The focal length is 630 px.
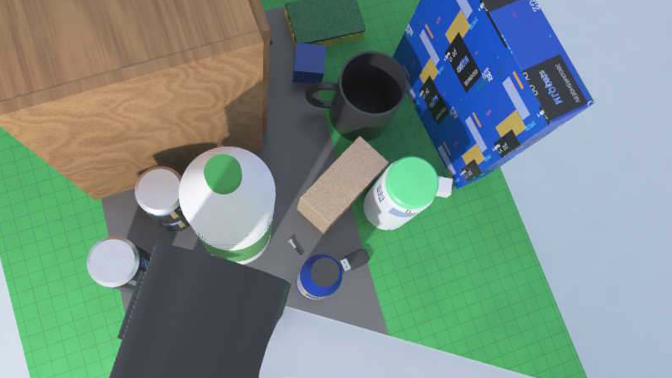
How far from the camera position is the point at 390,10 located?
89.7 centimetres

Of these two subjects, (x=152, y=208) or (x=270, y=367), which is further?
(x=152, y=208)

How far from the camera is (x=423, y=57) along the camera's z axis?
0.771 meters

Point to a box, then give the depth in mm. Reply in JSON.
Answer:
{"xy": [486, 70], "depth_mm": 644}

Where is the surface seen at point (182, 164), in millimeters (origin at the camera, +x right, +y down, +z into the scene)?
(-189, -30, 774)

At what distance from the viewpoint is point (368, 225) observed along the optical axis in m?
0.826

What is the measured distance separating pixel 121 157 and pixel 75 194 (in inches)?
6.33

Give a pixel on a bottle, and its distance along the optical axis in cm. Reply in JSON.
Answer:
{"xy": [318, 277], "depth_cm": 66.4}

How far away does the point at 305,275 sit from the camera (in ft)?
2.277

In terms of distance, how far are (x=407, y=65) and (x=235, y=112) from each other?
0.272 m

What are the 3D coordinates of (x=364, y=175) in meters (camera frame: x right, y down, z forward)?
(0.034, -0.016, 0.759)

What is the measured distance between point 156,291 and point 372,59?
0.589 meters

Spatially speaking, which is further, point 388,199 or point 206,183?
point 388,199

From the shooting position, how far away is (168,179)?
2.210ft

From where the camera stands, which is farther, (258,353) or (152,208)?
(152,208)

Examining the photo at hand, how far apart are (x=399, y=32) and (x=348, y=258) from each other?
329 millimetres

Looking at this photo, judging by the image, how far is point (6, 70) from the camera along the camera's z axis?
1.607 ft

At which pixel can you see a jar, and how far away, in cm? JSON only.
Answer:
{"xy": [400, 193], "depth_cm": 68.2}

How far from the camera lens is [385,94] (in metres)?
0.848

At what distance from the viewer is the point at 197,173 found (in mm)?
546
